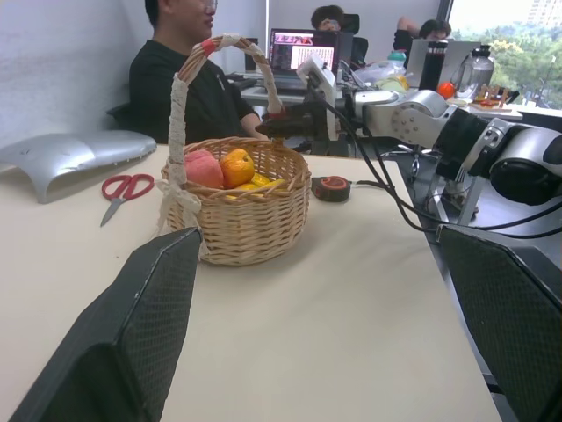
From the camera, how far is point column 506, row 251 in inches? 2.9 in.
What's the distance to point column 513, row 267 from the camera position in inches? 2.7 in.
Point column 380, row 267 is how far from the camera in inches? 17.5 in.
